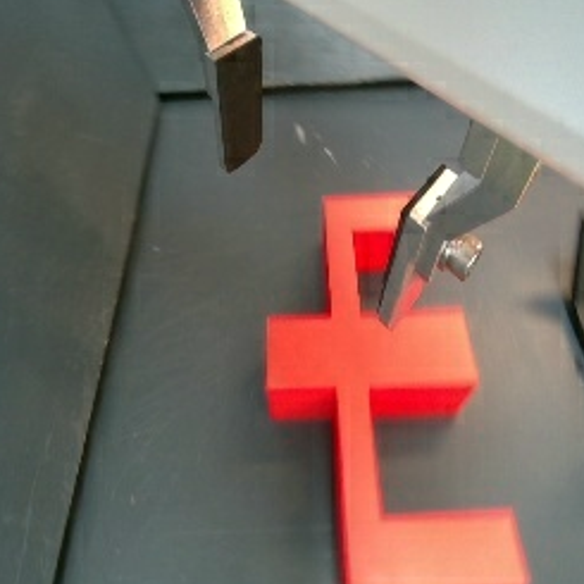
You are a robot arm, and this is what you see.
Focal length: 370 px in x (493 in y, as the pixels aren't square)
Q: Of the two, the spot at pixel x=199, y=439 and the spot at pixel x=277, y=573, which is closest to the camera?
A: In the comparison between the spot at pixel x=199, y=439 and the spot at pixel x=277, y=573, the closer to the camera is the spot at pixel x=277, y=573.
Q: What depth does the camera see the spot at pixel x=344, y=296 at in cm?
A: Measured from the camera, the spot at pixel x=344, y=296 is 20cm away.
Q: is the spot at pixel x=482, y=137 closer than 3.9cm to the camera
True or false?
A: False
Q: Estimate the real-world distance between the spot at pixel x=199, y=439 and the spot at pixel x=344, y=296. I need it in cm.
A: Measured in 3D, the distance from the spot at pixel x=199, y=439 to the spot at pixel x=344, y=296 is 10cm.
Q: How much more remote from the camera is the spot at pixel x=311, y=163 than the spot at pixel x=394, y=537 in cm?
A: Along the optical axis, the spot at pixel x=311, y=163 lies beyond the spot at pixel x=394, y=537 by 14cm.
